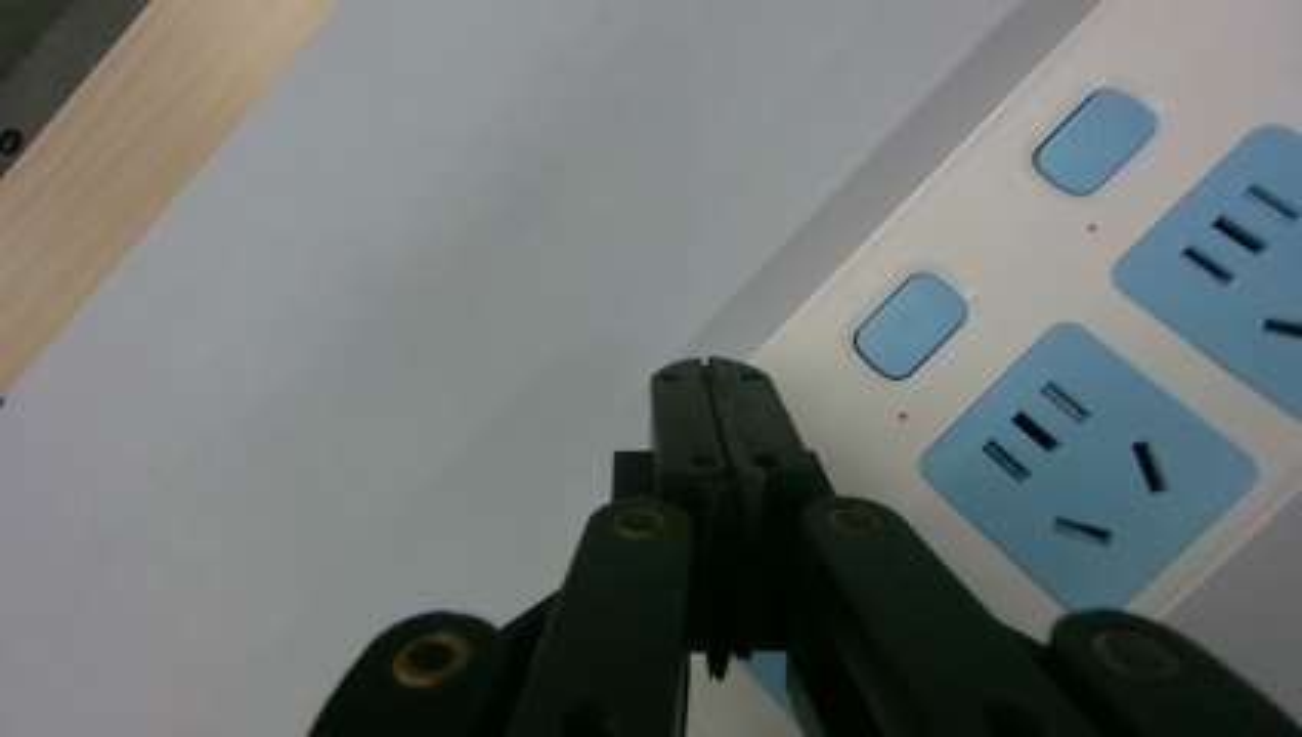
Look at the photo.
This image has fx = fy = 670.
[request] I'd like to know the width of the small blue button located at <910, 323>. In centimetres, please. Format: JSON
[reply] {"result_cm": 1.1}
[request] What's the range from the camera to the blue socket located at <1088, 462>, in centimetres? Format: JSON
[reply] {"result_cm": 10.1}
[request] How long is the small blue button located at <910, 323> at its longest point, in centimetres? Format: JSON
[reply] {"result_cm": 1.8}
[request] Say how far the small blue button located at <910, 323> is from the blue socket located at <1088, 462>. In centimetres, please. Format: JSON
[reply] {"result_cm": 3.4}
